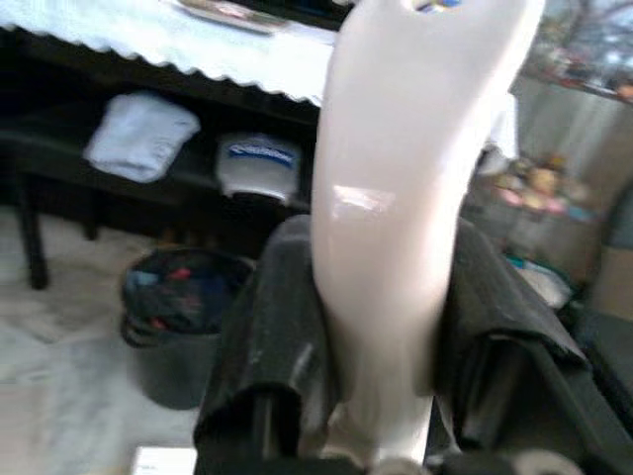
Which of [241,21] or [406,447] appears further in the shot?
[241,21]

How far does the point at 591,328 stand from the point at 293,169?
0.712 meters

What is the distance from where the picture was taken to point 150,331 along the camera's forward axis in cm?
75.8

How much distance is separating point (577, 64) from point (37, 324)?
5.154ft

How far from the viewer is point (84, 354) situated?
93.1 centimetres

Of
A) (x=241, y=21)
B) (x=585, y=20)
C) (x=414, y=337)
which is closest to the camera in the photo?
(x=414, y=337)

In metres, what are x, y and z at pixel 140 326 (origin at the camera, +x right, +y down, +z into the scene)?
(-0.338, 0.182, 0.763)

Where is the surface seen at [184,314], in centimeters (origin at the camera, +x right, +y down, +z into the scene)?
(-26.1, 16.3, 78.4)

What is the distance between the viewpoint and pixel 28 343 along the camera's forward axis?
36.18 inches

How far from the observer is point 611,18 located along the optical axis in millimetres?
1040

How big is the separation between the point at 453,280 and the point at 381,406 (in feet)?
0.086

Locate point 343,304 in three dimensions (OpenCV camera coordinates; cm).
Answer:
(0.4, 1.1, 6.3)

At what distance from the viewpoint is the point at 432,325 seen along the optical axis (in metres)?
0.065

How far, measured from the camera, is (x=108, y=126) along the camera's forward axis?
82.1 cm

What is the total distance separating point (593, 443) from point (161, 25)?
0.871m

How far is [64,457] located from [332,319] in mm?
958

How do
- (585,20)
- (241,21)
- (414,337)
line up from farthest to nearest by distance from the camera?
1. (585,20)
2. (241,21)
3. (414,337)

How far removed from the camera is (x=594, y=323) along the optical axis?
84.6 cm

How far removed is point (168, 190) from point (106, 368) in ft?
1.437

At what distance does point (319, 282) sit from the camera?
0.064 metres

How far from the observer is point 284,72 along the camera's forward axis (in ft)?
2.553

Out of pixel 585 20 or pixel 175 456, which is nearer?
pixel 175 456

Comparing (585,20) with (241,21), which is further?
(585,20)
